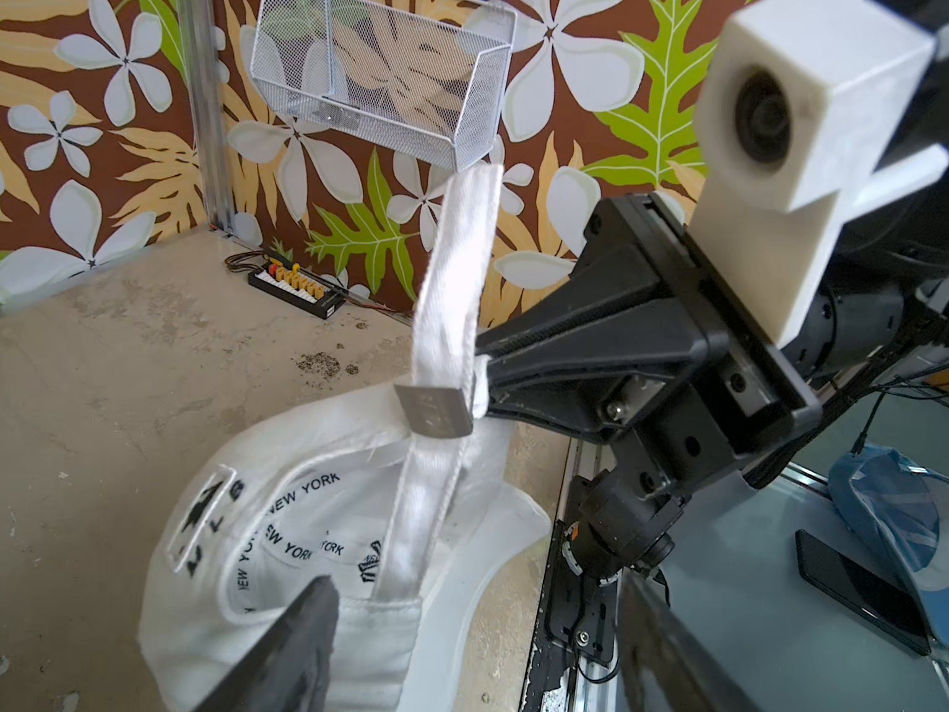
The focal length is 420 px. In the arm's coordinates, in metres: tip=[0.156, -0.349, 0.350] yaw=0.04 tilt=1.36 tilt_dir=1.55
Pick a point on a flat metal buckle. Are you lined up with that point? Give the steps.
Flat metal buckle: pixel (434, 409)
Going straight down, the gripper lands: below the picture
Error right in the picture: about -0.017 m
Error up in the picture: about 0.039 m
Picture right, in the arm's axes = (cos(yaw), sin(yaw)) = (cos(0.04), sin(0.04)) = (0.999, 0.040)
Picture up, in the arm's axes = (-sin(yaw), cos(yaw)) = (-0.040, 0.999)
Move = error right * picture right + error up * picture up = -0.017 * (0.999, 0.040) + 0.039 * (-0.040, 0.999) = (-0.019, 0.038) m
New position = tip + move = (0.156, -0.349) + (-0.019, 0.038) = (0.137, -0.311) m
Length of the move = sqrt((-0.019)^2 + 0.038^2) = 0.042 m
Lined up (within 0.02 m)? 0.042 >= 0.02, so no
